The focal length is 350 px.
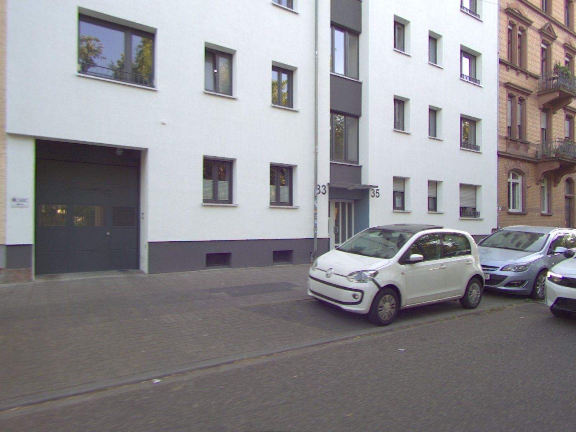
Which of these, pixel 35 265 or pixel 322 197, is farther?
pixel 322 197

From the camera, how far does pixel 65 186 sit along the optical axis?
28.1 feet

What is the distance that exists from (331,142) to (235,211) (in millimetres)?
4608

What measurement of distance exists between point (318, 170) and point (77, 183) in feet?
22.9

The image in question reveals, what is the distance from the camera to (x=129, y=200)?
9.45 meters

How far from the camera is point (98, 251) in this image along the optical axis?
9027mm

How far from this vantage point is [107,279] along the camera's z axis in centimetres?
760

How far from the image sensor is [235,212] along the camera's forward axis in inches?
393

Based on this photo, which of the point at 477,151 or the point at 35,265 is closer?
the point at 35,265

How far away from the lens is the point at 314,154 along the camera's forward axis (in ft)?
37.5

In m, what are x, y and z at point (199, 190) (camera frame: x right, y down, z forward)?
(-2.37, -0.64, 9.36)

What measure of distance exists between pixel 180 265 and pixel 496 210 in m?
16.0

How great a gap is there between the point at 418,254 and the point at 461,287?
1565mm

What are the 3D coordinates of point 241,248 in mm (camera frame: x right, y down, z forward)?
(-1332, 899, 10070)

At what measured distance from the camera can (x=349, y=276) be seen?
567 cm

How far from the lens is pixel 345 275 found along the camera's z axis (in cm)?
563

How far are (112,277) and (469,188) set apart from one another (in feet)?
51.9

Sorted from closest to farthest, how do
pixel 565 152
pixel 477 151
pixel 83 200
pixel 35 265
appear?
pixel 35 265 < pixel 83 200 < pixel 477 151 < pixel 565 152

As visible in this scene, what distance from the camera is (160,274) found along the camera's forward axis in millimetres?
8454

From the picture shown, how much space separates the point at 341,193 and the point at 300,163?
86.9 inches

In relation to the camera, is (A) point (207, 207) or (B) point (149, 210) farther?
(A) point (207, 207)

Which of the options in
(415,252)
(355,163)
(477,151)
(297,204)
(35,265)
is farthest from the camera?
(477,151)

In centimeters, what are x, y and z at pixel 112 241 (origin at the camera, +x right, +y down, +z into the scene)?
(-464, 63, 920)
